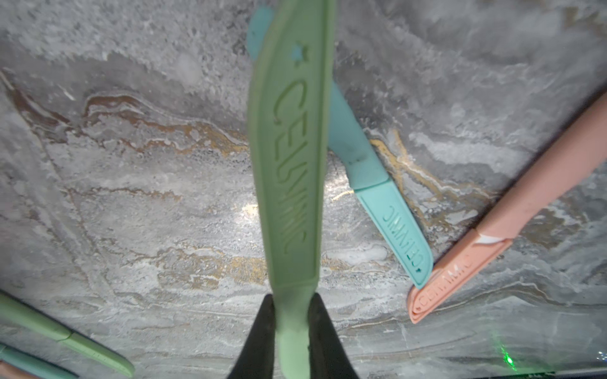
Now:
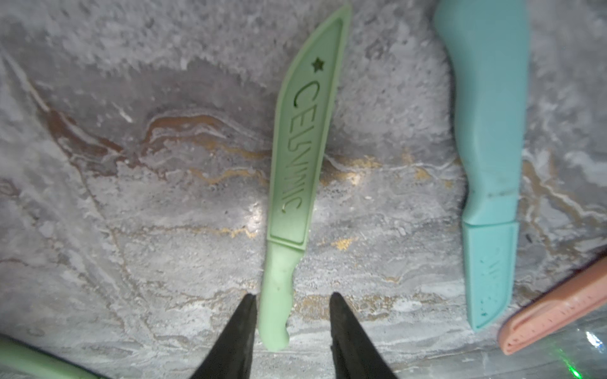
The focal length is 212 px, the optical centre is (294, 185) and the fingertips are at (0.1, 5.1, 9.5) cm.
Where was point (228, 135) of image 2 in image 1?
[145, 112]
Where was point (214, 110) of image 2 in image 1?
[132, 92]
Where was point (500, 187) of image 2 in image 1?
[353, 155]
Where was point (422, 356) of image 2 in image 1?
[346, 325]
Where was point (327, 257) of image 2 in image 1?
[242, 221]
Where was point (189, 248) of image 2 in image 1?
[131, 208]
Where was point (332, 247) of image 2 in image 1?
[243, 212]
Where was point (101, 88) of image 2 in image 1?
[49, 73]
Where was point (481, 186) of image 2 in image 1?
[340, 155]
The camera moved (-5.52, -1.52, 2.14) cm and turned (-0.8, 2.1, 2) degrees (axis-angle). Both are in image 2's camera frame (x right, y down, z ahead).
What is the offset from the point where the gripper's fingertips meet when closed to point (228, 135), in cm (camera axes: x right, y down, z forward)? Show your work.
Same point in image 1: (145, 112)
Lens distortion: small
Without the rotation = (145, 112) rotated by (0.8, -2.1, -2) degrees = (130, 112)
Parallax in x = 130 − 228 = -98 px
Pixels from centre = 130 − 294 = -164 px
Depth = (focal length × move right − pixels from centre × move ahead) ÷ parallax = (212 × (-5.52) − (-164) × 2.14) ÷ (-98) = (-1170.24 − (-350.96)) ÷ (-98) = -819.28 ÷ (-98) = 8.4 cm
Right of the camera ≈ -2.6 cm
Down from the camera ≈ -1.8 cm
From the fingertips = (right, down, depth) − fingertips = (-2.6, -1.8, 8.4) − (0.1, 5.1, 9.5) = (-2.7, -6.9, -1.1) cm
If I closed now, would that point be between the fingertips? no
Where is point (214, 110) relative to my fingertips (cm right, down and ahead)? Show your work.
Same point in image 1: (132, 92)
Lens distortion: small
Without the rotation = (132, 92) rotated by (0.8, -2.1, -2) degrees = (115, 92)
Parallax in x = 115 − 214 = -99 px
Pixels from centre = 115 − 294 = -179 px
Depth = (focal length × move right − pixels from centre × move ahead) ÷ parallax = (212 × (-5.52) − (-179) × 2.14) ÷ (-99) = (-1170.24 − (-383.06)) ÷ (-99) = -787.18 ÷ (-99) = 8.0 cm
Right of the camera ≈ -3.0 cm
Down from the camera ≈ -2.6 cm
From the fingertips = (right, down, depth) − fingertips = (-3.0, -2.6, 8.0) − (0.1, 5.1, 9.5) = (-3.1, -7.7, -1.5) cm
If I closed now, would that point be between the fingertips? no
